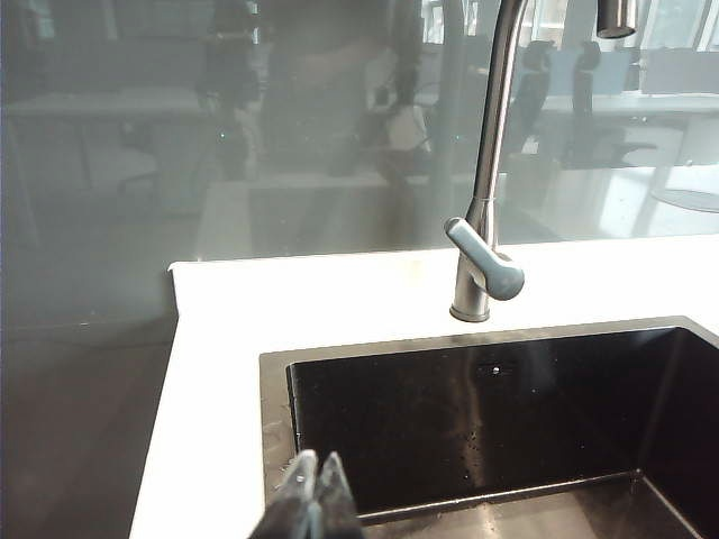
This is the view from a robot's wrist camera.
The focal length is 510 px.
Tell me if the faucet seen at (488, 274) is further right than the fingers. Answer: Yes
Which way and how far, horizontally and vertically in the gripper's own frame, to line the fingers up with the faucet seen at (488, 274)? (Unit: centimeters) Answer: Right: 12.6 cm and down: 17.4 cm
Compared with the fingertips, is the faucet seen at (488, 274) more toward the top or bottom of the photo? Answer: Top
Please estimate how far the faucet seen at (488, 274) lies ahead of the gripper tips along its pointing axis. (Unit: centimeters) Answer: 38.7 cm
